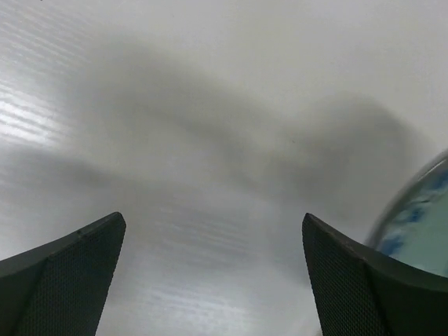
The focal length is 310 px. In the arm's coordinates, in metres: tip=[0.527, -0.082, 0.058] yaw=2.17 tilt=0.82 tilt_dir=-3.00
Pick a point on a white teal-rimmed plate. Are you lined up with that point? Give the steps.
White teal-rimmed plate: at (424, 230)
Going straight down, the gripper lands at: (183, 200)
Gap right in the image ≈ 0.073 m
Gap up in the image ≈ 0.001 m
Image right, in the arm's axes = (cos(yaw), sin(yaw)) = (cos(2.17), sin(2.17)) = (-0.564, 0.826)
Image up, in the arm's axes = (-sin(yaw), cos(yaw)) = (-0.826, -0.564)
Move = gap right × image right + gap up × image up = 0.073 × (-0.564, 0.826) + 0.001 × (-0.826, -0.564) = (-0.042, 0.060) m
Target = tip + move = (0.527, -0.082) + (-0.042, 0.060) = (0.485, -0.022) m
Distance to move = √((-0.042)² + 0.060²) = 0.073 m
Lined up (within 0.02 m)? 0.073 ≥ 0.02, so no
